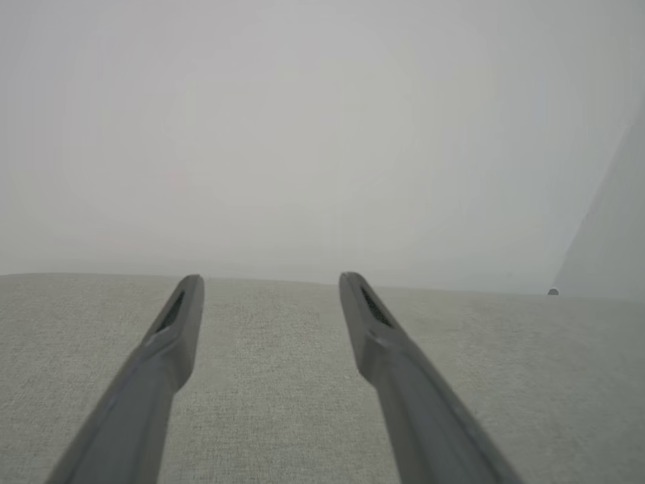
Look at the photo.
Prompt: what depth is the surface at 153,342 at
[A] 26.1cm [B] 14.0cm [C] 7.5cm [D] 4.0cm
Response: [C] 7.5cm

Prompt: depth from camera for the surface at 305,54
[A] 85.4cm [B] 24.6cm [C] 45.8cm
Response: [C] 45.8cm

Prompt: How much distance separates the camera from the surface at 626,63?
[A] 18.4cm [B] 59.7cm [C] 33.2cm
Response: [B] 59.7cm

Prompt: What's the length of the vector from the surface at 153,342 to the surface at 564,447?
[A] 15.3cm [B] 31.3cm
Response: [B] 31.3cm

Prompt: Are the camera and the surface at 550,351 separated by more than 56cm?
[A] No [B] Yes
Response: [A] No

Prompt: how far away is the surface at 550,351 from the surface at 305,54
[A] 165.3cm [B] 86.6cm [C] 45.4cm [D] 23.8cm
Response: [C] 45.4cm

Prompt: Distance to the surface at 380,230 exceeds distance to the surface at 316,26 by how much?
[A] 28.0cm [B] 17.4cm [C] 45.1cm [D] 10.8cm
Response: [B] 17.4cm

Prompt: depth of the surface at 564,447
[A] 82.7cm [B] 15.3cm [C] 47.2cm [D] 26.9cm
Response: [D] 26.9cm

